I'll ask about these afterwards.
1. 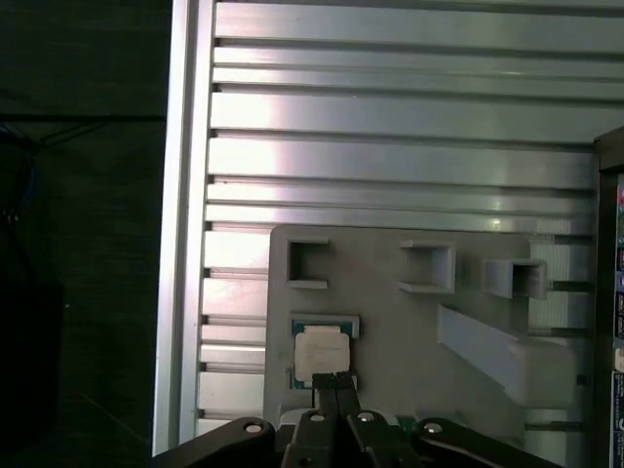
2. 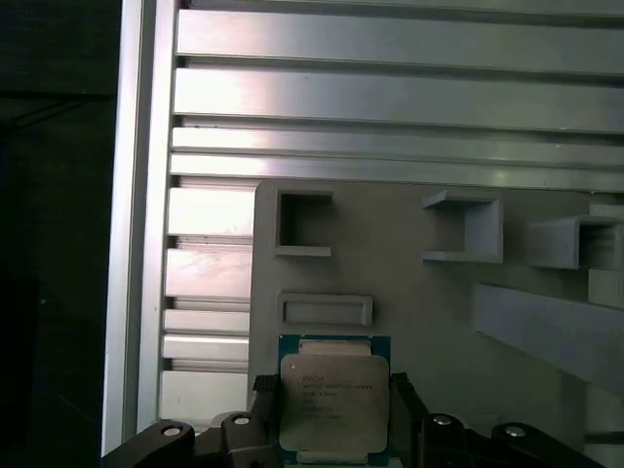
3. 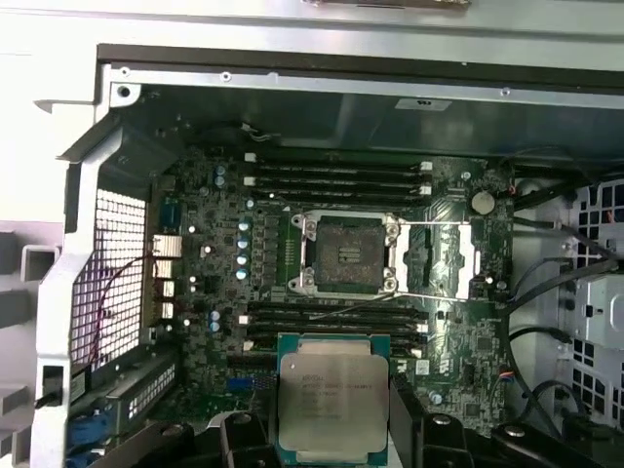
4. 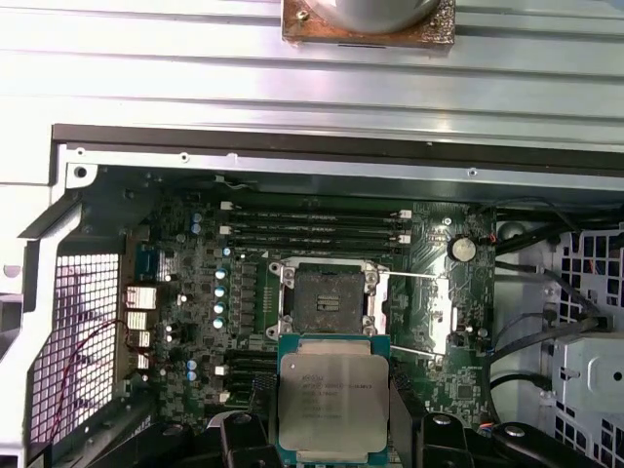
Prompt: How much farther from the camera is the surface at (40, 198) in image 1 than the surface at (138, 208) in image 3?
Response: 34.8 inches.

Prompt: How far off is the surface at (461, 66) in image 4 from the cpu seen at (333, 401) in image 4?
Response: 13.2 inches.

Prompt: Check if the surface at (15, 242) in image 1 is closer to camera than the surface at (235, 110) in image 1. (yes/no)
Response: No.

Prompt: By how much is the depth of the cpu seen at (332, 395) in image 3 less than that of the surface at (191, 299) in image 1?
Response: 7.0 inches.

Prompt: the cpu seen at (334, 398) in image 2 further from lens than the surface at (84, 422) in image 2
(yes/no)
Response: No.

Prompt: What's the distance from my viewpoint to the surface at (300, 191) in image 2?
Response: 8.3 inches.

